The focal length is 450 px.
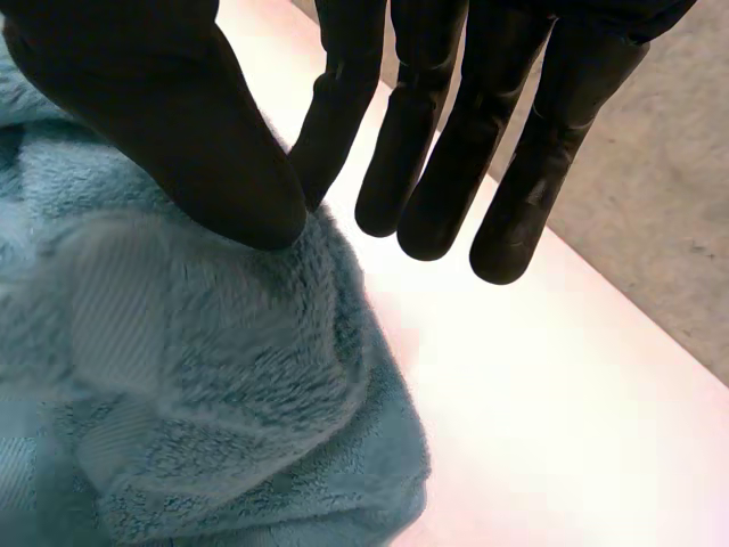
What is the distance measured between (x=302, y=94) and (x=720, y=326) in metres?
0.628

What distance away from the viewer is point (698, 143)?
0.547m

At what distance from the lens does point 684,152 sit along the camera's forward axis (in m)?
0.557

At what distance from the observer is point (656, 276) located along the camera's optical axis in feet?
2.015

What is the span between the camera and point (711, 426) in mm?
490

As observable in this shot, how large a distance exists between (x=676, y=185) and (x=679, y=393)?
26.2 cm

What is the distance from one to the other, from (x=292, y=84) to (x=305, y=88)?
22 millimetres

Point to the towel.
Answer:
[205,389]

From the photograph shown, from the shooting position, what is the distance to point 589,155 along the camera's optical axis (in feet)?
2.010

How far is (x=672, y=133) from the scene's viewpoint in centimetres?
55.7

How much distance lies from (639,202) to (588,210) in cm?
6.3

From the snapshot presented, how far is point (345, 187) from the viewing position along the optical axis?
0.439 metres

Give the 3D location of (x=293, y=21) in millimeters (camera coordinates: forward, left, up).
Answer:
(693, 104, 386)

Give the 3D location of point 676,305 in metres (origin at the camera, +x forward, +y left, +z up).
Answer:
(0.613, -0.435, -0.050)

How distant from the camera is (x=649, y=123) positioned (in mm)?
566
